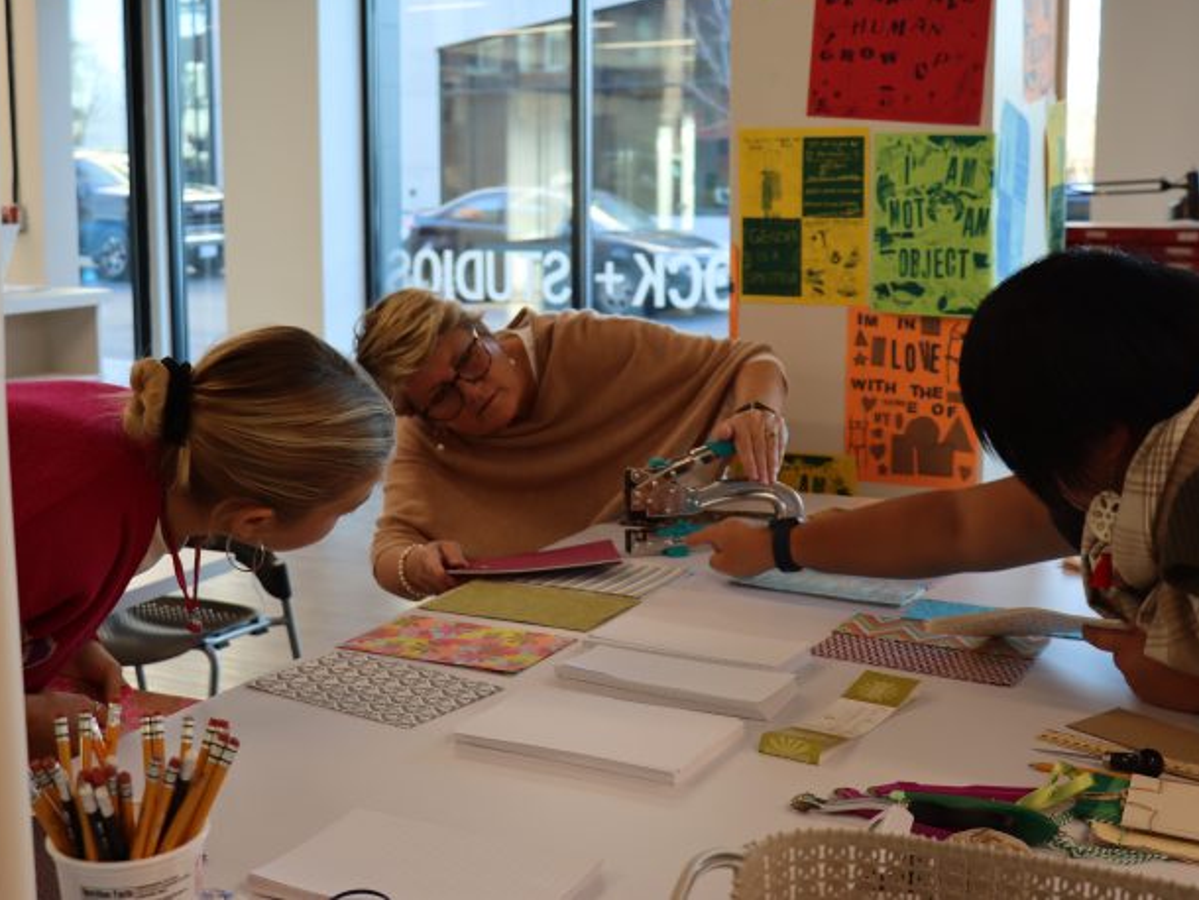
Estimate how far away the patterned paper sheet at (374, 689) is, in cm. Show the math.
Opposite edges: (248, 685), (501, 689)
Real span ≈ 28.4 cm
Span in the image = √((501 − 248)² + (689 − 685)²) = 253 px
Focal length ≈ 1500 px
Depth = focal length × real span ÷ span in the image = 1500 × 28.4 ÷ 253 = 168.4 cm
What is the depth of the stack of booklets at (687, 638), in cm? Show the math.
Opposite edges: (601, 627), (807, 661)
Real span ≈ 24.7 cm
Span in the image = √((807 − 601)² + (661 − 627)²) = 209 px
Depth = focal length × real span ÷ span in the image = 1500 × 24.7 ÷ 209 = 177.3 cm
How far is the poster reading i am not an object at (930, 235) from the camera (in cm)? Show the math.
Opposite edges: (930, 131), (930, 316)
Real span ≈ 32.3 cm
Span in the image = 316 − 131 = 185 px
Depth = focal length × real span ÷ span in the image = 1500 × 32.3 ÷ 185 = 261.9 cm
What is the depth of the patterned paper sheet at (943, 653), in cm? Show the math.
Opposite edges: (829, 634), (1032, 665)
Real span ≈ 24.7 cm
Span in the image = √((1032 − 829)² + (665 − 634)²) = 205 px
Depth = focal length × real span ÷ span in the image = 1500 × 24.7 ÷ 205 = 180.7 cm
